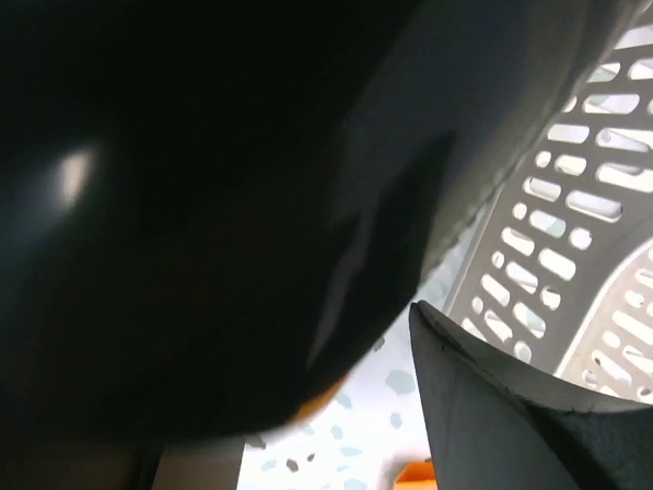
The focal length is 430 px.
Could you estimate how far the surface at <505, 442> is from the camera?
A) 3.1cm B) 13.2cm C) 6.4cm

C)

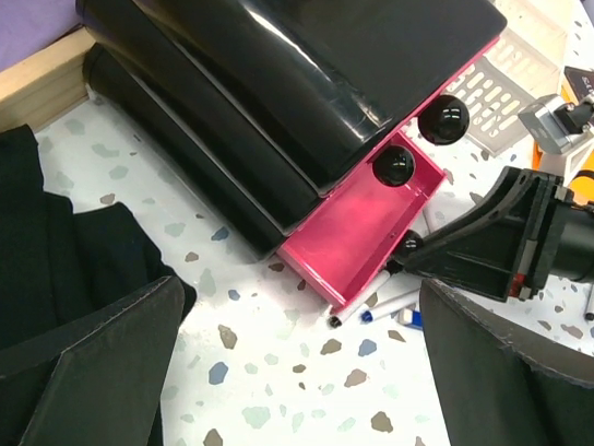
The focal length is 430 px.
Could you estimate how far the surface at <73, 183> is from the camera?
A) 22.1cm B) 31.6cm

B)

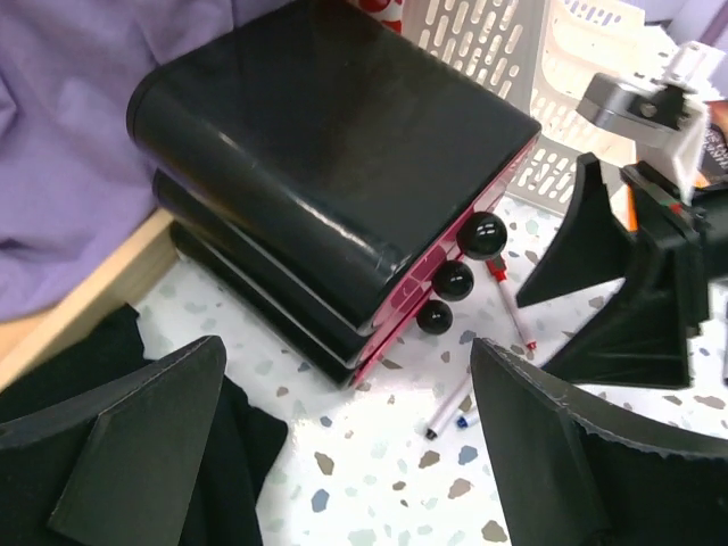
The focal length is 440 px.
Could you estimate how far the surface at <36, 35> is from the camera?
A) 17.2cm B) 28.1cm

B)

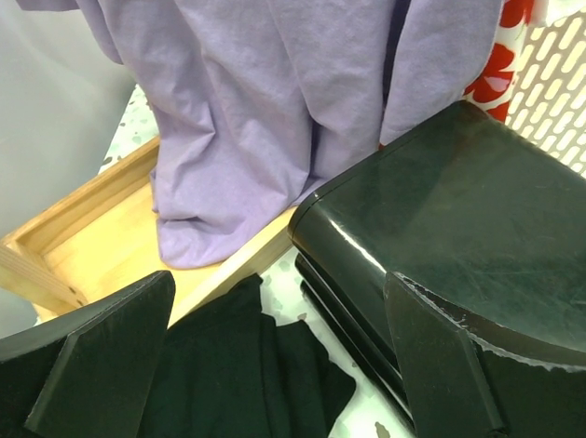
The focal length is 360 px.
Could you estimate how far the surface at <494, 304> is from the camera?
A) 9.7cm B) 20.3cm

B)

